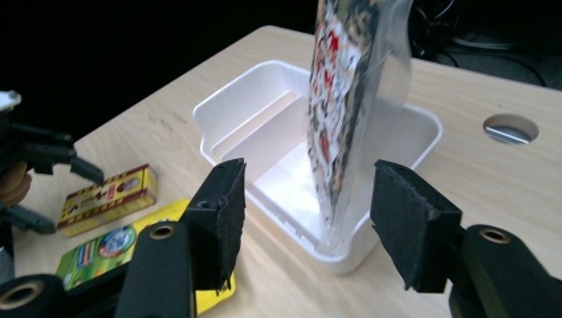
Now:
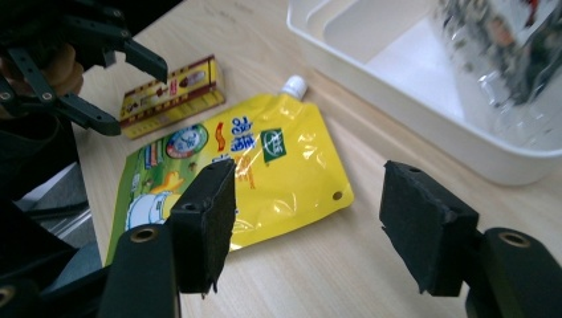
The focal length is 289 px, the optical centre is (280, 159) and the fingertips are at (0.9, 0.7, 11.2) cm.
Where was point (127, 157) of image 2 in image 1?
[63, 255]
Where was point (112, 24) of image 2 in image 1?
[62, 145]
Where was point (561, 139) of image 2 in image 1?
[346, 247]
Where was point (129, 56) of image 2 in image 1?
[74, 167]
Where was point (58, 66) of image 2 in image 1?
[10, 179]
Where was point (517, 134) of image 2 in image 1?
[334, 240]
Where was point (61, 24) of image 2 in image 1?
[19, 150]
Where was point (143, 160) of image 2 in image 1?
[77, 260]
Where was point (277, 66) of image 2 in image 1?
[200, 174]
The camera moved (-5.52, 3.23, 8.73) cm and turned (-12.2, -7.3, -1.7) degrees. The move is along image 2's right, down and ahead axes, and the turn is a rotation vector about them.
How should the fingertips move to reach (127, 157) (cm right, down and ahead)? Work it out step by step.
Same point in image 1: (63, 255)
Lens distortion: small, but the shift is too small to rely on once the turn is undone
Estimated depth ≈ 30.0 cm
Right of the camera = (x − centre x) × depth ÷ focal length = (127 − 280) × 30.0 ÷ 289 = -15.9 cm
Down from the camera = (y − centre y) × depth ÷ focal length = (157 − 159) × 30.0 ÷ 289 = -0.2 cm
Offset = (right, down, depth) − fingertips = (-15.9, -0.2, 30.0) − (0.9, 0.7, 11.2) = (-16.8, -0.9, 18.8) cm
Is that point where the fingertips would close? no
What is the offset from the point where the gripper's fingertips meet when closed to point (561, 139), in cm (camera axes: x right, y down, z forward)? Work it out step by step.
Same point in image 1: (346, 247)
Lens distortion: small
Without the rotation = (346, 247) rotated by (12.2, 7.3, 1.7) degrees = (381, 187)
Parallax in x = 381 − 561 = -180 px
Pixels from centre = 381 − 280 = 101 px
Depth = (focal length × move right − pixels from centre × move ahead) ÷ parallax = (289 × (-5.52) − 101 × 8.73) ÷ (-180) = (-1595.28 − 881.73) ÷ (-180) = -2477.01 ÷ (-180) = 13.8 cm
Right of the camera = (x − centre x) × depth ÷ focal length = (561 − 280) × 13.8 ÷ 289 = 13.4 cm
Down from the camera = (y − centre y) × depth ÷ focal length = (139 − 159) × 13.8 ÷ 289 = -1.0 cm
Offset = (right, down, depth) − fingertips = (13.4, -1.0, 13.8) − (0.9, 0.7, 11.2) = (12.5, -1.7, 2.6) cm
Is that point where the fingertips would close? no
